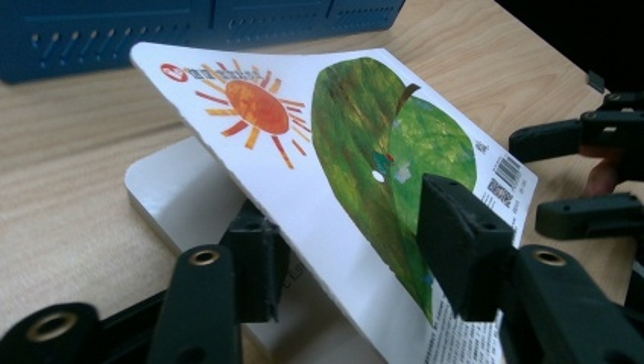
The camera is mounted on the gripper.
Question: Along the viewing direction, how far away is the picture book near (342, 129) (cm)?
Answer: 12.0 cm.

Question: Depth estimate for the white book near (175, 197), please. (Unit: cm)
Answer: 12.0 cm.

Question: depth check: point (432, 228) vs point (444, 81), which is farther
Answer: Point (444, 81).

Question: Quick one: point (482, 52) nearer the lens than point (154, 284)?
Answer: No.

Question: Looking at this photo, would you say point (172, 191) is nearer to the camera than point (464, 26)?
Answer: Yes.

